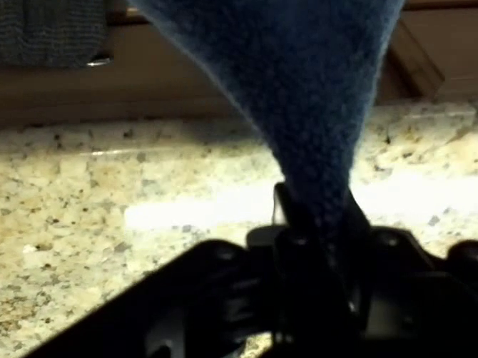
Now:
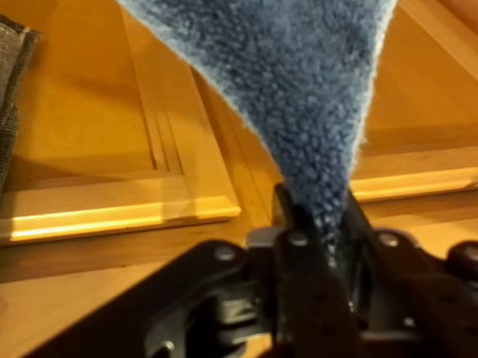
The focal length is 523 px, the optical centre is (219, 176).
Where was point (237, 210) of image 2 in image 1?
hidden
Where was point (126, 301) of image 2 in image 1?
on the gripper
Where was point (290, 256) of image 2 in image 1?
on the gripper
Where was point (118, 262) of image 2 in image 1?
hidden
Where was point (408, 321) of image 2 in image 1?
on the gripper
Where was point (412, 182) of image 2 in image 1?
out of view
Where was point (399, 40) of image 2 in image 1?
out of view
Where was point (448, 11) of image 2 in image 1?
out of view
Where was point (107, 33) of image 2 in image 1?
out of view
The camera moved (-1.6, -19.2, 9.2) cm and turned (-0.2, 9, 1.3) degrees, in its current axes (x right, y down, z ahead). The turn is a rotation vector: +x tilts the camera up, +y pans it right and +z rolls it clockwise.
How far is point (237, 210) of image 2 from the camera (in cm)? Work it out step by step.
In image 1: hidden, so can't triangulate
Depth by eye ~ 40.0 cm
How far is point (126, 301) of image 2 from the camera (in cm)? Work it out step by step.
In image 1: it moves with the camera, so can't triangulate
Depth by eye ~ 10.2 cm
